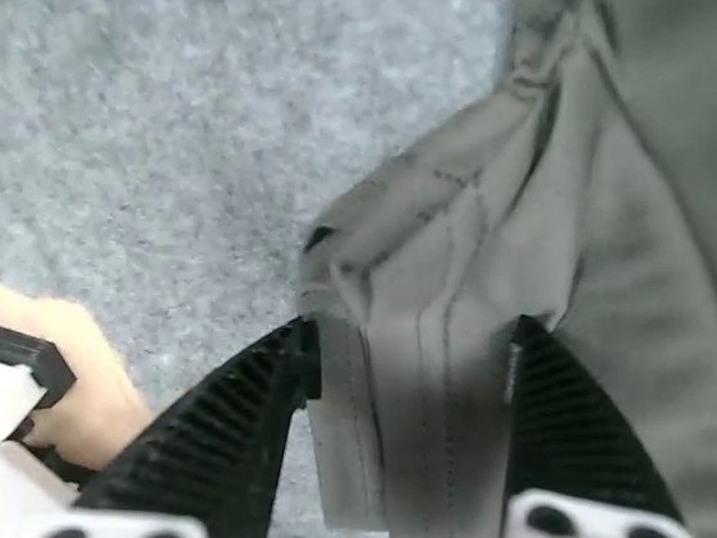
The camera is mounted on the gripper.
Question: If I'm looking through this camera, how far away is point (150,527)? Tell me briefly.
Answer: Depth: 0.076 m.

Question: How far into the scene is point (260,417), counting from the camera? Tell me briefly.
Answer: Around 0.100 m.

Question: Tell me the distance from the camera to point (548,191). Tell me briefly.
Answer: Roughly 0.099 m from the viewpoint.

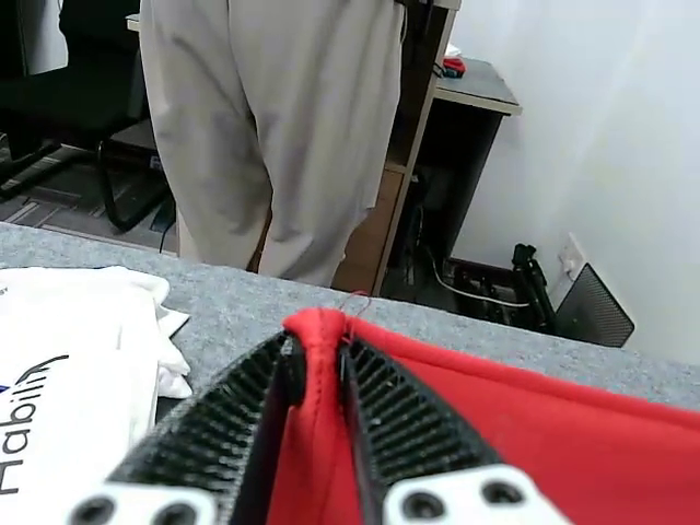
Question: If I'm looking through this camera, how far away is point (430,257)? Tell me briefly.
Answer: Depth: 1.623 m.

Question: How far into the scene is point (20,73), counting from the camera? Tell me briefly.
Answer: Around 2.014 m.

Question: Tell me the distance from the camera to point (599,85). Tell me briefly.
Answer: Roughly 1.199 m from the viewpoint.

